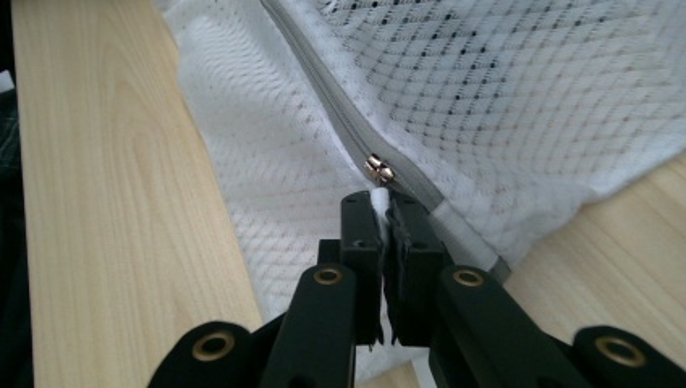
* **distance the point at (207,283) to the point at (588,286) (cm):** 14.5
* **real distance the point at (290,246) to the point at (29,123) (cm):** 20.7
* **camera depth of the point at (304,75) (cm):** 15.5
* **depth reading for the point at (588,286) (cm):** 12.0
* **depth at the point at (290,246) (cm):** 13.6
